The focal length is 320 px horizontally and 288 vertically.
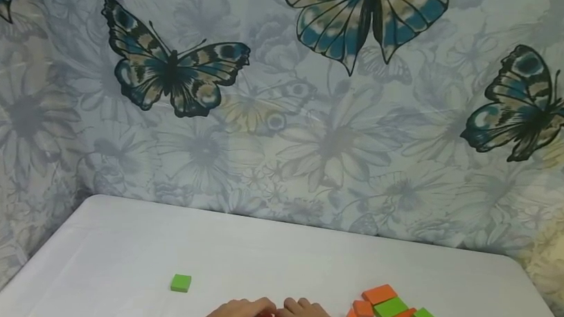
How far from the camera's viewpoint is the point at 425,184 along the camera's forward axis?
25.84 inches

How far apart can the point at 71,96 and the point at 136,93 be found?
0.469ft

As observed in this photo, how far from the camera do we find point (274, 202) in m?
0.728

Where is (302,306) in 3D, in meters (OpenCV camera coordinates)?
(0.033, 0.265, 0.507)

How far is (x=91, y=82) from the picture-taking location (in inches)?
22.71

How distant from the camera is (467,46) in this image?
1.666 feet

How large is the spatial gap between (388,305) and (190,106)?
0.547 m

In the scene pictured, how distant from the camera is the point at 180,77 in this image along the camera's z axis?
57.1 centimetres

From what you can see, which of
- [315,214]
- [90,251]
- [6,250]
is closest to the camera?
[6,250]

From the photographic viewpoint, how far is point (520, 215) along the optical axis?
727 millimetres

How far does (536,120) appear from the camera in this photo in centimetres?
56.7

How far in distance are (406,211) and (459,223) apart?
12.4 centimetres

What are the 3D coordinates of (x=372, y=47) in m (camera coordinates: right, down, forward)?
(0.135, -0.184, 0.517)

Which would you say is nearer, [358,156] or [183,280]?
[183,280]

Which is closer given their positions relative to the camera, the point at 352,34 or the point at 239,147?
the point at 352,34

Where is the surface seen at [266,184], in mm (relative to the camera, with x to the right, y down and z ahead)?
(-35, 63, 705)

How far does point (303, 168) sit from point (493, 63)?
34.8 cm

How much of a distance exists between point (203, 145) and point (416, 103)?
404 millimetres

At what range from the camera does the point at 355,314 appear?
550 millimetres

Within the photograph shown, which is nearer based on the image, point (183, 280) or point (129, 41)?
point (129, 41)

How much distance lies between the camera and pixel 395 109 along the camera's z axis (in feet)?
1.906

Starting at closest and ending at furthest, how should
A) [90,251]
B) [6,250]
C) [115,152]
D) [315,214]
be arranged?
[6,250] → [90,251] → [115,152] → [315,214]

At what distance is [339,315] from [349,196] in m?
0.260
